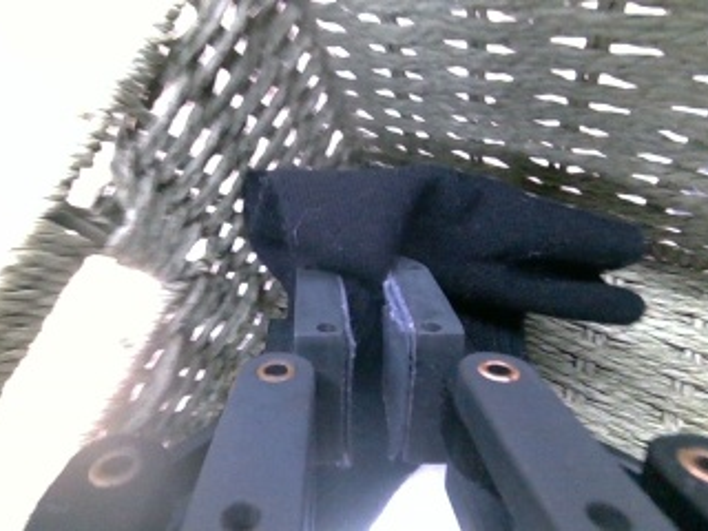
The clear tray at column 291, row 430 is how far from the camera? not in view
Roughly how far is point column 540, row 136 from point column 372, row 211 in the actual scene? ~3 in
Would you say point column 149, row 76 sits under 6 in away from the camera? yep
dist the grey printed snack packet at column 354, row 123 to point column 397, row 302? grey printed snack packet not visible
